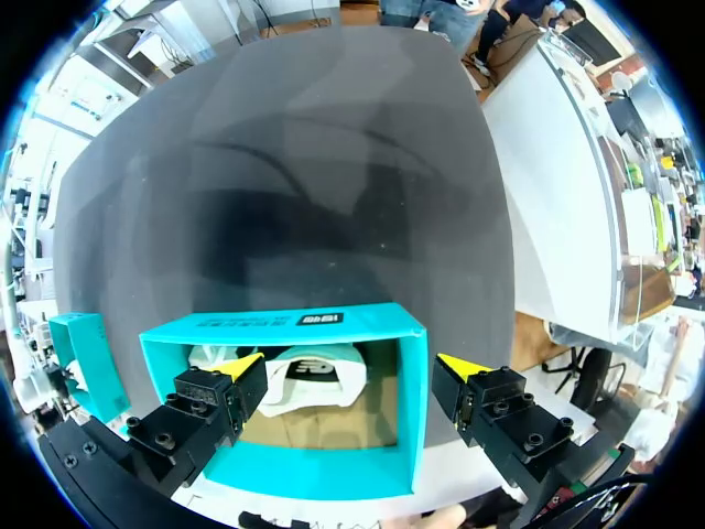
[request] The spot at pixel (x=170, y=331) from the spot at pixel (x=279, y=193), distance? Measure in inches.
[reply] 10.5 inches
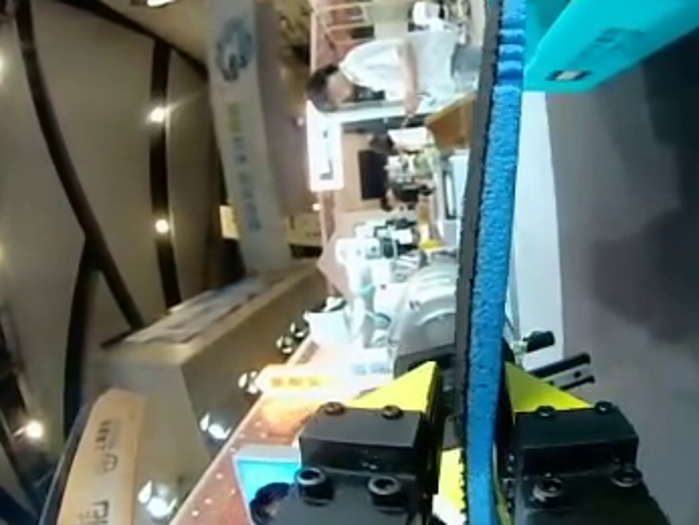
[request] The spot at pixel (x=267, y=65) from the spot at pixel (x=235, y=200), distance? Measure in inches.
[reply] 96.8 inches
